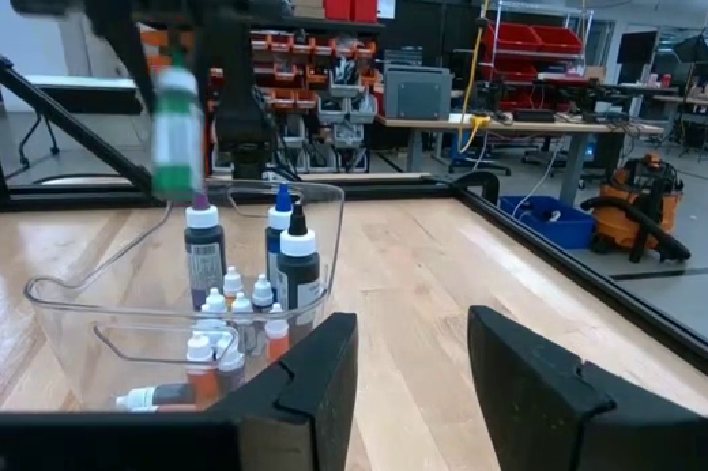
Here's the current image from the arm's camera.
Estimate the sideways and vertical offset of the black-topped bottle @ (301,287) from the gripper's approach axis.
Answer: Left by 0.066 m and down by 0.096 m
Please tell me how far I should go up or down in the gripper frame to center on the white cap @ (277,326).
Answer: Down by 0.070 m
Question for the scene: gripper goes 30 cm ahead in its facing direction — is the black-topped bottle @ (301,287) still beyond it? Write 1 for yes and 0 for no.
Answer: 0
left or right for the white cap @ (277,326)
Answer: Left
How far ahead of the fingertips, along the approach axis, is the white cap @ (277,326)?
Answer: Approx. 0.115 m
